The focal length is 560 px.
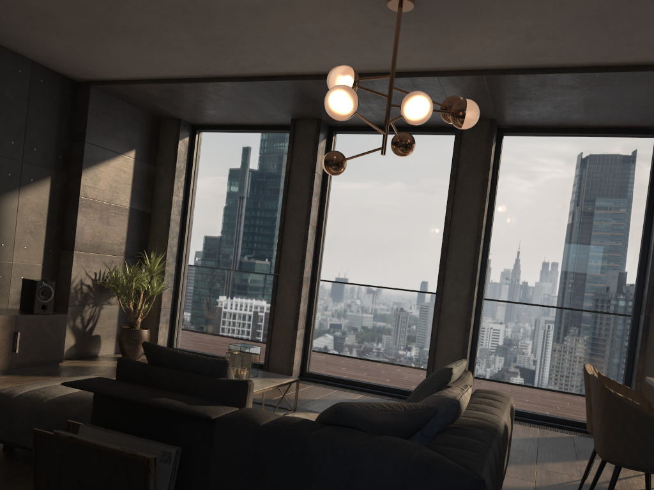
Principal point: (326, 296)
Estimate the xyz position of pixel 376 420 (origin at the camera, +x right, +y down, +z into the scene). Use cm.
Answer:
(21, 53, 240)

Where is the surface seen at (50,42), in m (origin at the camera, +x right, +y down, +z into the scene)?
(-2.51, -2.30, 5.11)

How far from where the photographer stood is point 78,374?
219 inches

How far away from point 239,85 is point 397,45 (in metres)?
2.35

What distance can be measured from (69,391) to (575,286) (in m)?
4.70

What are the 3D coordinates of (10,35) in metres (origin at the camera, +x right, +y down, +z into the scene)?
(-2.83, -2.34, 5.04)

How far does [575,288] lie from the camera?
5.67m

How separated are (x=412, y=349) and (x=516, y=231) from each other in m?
1.68

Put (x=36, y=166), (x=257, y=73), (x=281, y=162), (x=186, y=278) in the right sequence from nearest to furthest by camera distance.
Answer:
(x=257, y=73) → (x=36, y=166) → (x=281, y=162) → (x=186, y=278)

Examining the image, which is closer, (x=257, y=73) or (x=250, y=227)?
(x=257, y=73)

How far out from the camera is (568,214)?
5706 mm

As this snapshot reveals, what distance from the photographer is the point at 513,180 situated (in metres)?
5.90

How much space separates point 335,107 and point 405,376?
3.86 m

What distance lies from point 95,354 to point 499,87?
5.20 metres

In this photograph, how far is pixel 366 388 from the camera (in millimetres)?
6408

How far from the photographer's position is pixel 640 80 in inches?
171

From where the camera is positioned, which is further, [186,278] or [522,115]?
[186,278]

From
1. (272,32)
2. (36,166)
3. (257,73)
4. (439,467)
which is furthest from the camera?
(36,166)

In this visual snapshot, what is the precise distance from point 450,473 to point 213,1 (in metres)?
3.55

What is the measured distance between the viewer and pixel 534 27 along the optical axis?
381 cm

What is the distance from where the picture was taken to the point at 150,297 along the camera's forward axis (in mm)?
7247

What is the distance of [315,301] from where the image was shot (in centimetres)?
668

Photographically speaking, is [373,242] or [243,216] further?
[243,216]
